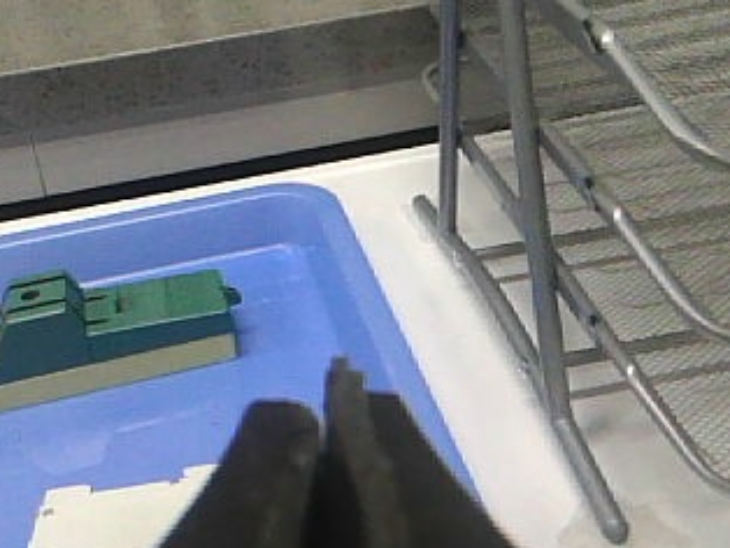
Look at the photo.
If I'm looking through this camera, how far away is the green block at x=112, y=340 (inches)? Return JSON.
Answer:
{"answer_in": 21.2}
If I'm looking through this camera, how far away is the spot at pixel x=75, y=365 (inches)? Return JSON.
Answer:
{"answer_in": 21.3}
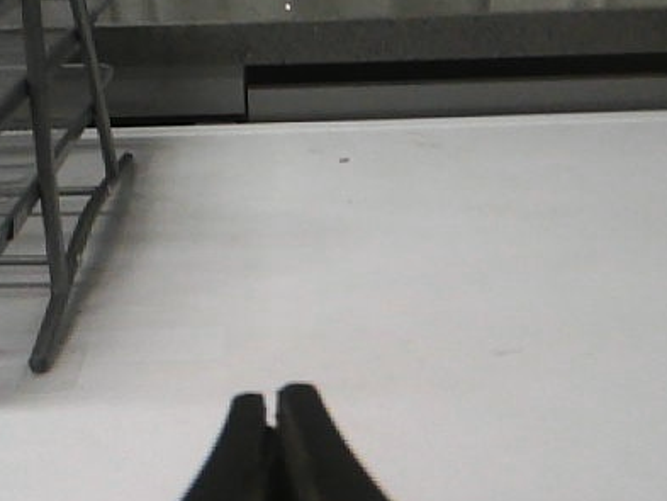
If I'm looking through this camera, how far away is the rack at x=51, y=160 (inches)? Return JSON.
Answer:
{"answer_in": 17.5}
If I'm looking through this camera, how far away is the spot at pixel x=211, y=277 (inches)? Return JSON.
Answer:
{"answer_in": 20.0}
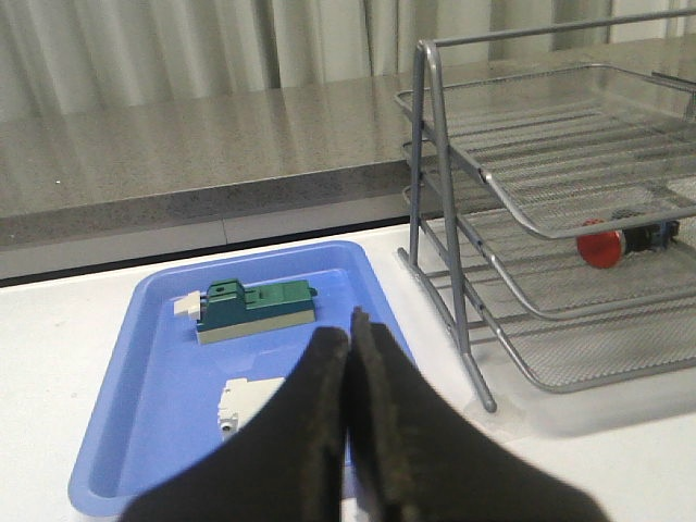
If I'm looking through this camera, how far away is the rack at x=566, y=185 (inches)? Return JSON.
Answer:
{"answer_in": 18.0}
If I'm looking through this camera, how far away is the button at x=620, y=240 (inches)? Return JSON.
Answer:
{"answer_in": 20.7}
